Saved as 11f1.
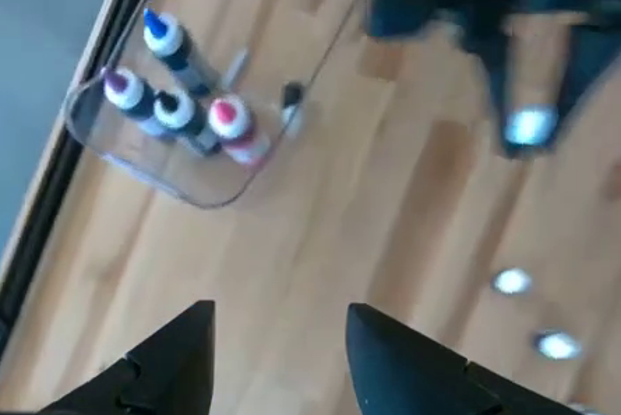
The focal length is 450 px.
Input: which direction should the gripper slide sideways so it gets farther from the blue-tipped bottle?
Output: right
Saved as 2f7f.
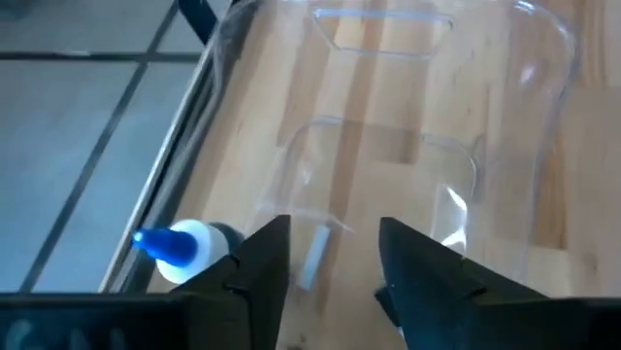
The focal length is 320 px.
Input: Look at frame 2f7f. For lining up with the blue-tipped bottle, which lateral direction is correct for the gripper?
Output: left
